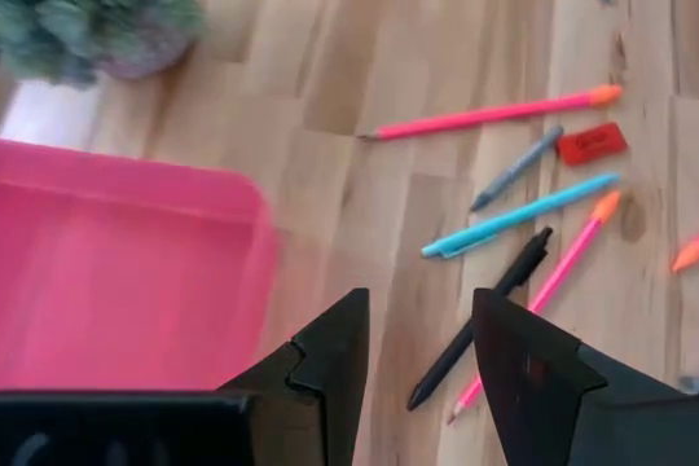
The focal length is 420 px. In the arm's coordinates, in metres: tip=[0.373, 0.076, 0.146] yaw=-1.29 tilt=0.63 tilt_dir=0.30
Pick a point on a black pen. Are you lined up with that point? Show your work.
Black pen: at (523, 266)
Going straight down, the gripper lands at: (410, 337)
Error right in the picture ≈ 0.073 m
Error up in the picture ≈ 0.044 m
Picture right, in the arm's axes = (cos(yaw), sin(yaw)) = (cos(-1.29), sin(-1.29)) = (0.277, -0.961)
Picture up, in the arm's axes = (-sin(yaw), cos(yaw)) = (0.961, 0.277)
Move = error right × picture right + error up × picture up = 0.073 × (0.277, -0.961) + 0.044 × (0.961, 0.277) = (0.063, -0.058) m
New position = tip + move = (0.373, 0.076) + (0.063, -0.058) = (0.436, 0.018) m
Distance to move = √(0.063² + (-0.058)²) = 0.086 m
Lined up (within 0.02 m)? 0.086 ≥ 0.02, so no
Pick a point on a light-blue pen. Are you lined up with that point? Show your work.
Light-blue pen: at (480, 233)
Going straight down, the gripper lands at: (410, 337)
Error right in the picture ≈ 0.046 m
Error up in the picture ≈ 0.066 m
Picture right, in the arm's axes = (cos(yaw), sin(yaw)) = (cos(-1.29), sin(-1.29)) = (0.277, -0.961)
Picture up, in the arm's axes = (-sin(yaw), cos(yaw)) = (0.961, 0.277)
Move = error right × picture right + error up × picture up = 0.046 × (0.277, -0.961) + 0.066 × (0.961, 0.277) = (0.076, -0.026) m
New position = tip + move = (0.373, 0.076) + (0.076, -0.026) = (0.449, 0.050) m
Distance to move = √(0.076² + (-0.026)²) = 0.080 m
Lined up (within 0.02 m)? 0.080 ≥ 0.02, so no
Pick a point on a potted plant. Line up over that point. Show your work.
Potted plant: at (60, 39)
Going straight down, the gripper lands at: (410, 337)
Error right in the picture ≈ -0.187 m
Error up in the picture ≈ 0.150 m
Picture right, in the arm's axes = (cos(yaw), sin(yaw)) = (cos(-1.29), sin(-1.29)) = (0.277, -0.961)
Picture up, in the arm's axes = (-sin(yaw), cos(yaw)) = (0.961, 0.277)
Move = error right × picture right + error up × picture up = -0.187 × (0.277, -0.961) + 0.150 × (0.961, 0.277) = (0.092, 0.221) m
New position = tip + move = (0.373, 0.076) + (0.092, 0.221) = (0.465, 0.297) m
Distance to move = √(0.092² + 0.221²) = 0.239 m
Lined up already (within 0.02 m)? 0.239 ≥ 0.02, so no
